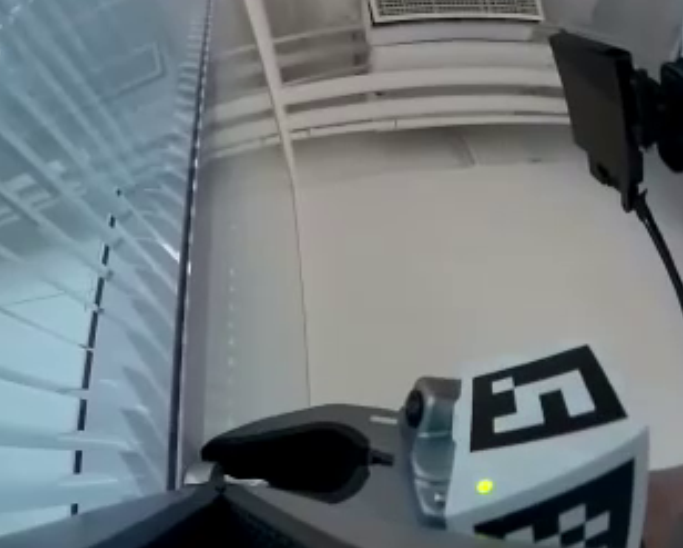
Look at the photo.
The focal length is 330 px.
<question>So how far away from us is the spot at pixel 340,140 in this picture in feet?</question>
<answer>7.1ft</answer>
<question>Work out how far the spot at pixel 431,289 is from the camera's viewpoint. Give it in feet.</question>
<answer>5.6ft</answer>
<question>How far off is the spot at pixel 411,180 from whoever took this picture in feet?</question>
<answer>6.6ft</answer>
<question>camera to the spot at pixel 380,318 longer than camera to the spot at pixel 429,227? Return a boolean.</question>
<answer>False</answer>
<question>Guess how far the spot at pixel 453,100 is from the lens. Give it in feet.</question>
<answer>5.9ft</answer>
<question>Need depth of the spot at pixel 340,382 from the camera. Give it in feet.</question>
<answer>4.8ft</answer>
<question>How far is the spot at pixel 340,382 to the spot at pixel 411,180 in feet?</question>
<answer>4.0ft</answer>
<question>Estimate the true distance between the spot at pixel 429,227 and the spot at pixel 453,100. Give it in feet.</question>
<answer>2.3ft</answer>
